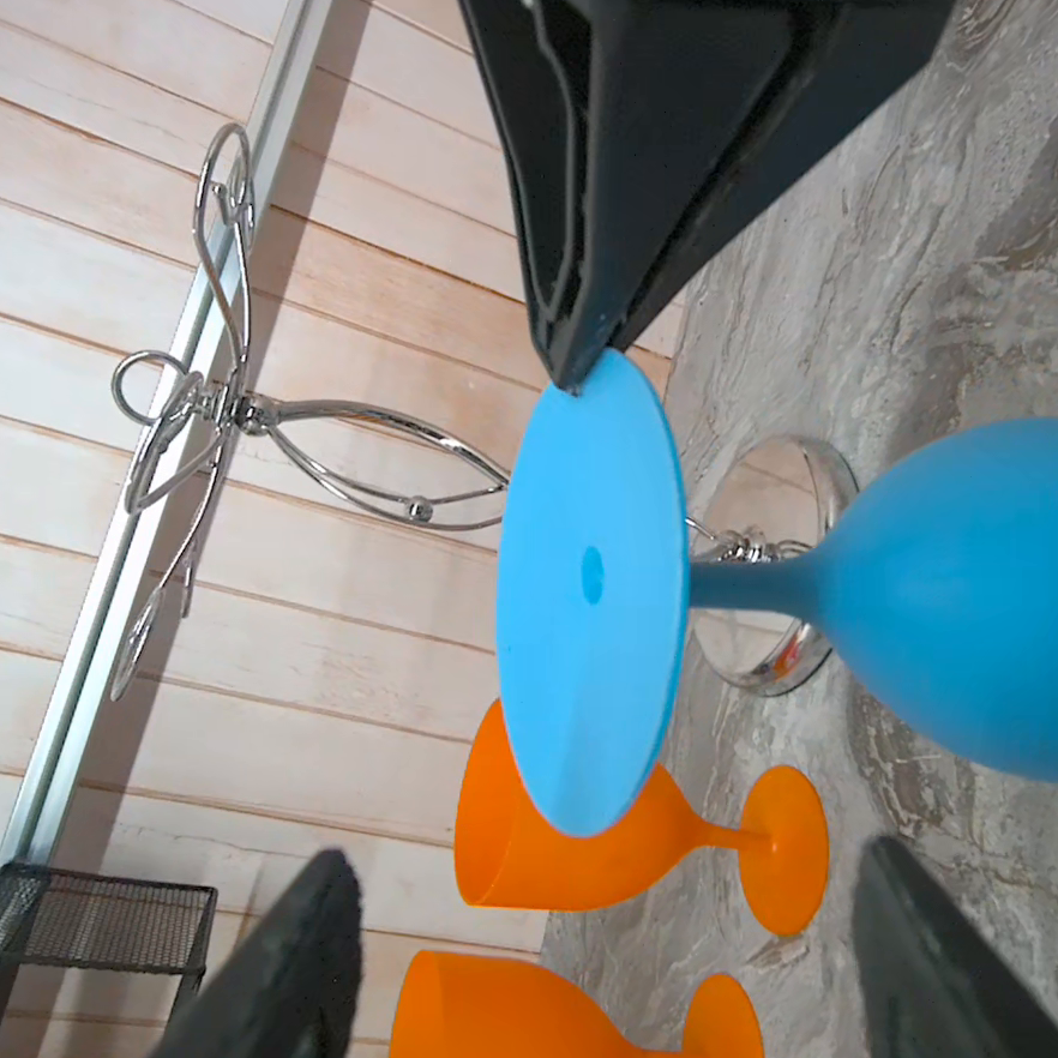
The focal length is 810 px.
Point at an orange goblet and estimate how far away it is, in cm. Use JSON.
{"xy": [510, 1051], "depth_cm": 34.6}
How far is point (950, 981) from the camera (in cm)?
7.0
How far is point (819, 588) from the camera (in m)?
0.160
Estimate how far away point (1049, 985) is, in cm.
28.3
